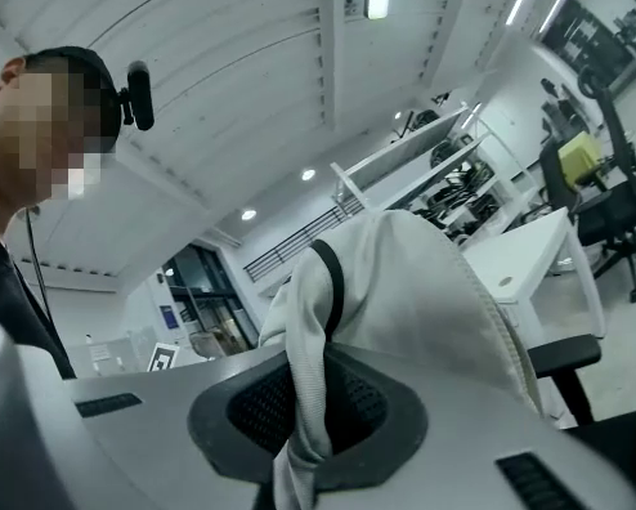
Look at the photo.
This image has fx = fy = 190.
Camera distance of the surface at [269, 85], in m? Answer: about 1.44 m
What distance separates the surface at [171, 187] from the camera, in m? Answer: about 1.58 m
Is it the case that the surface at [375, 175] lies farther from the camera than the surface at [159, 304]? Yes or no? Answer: no
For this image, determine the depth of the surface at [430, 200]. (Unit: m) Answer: about 1.81 m
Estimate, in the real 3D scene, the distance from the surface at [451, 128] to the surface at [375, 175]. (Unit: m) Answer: about 1.42 m
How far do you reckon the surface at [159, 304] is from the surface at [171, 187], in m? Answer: about 2.54 m
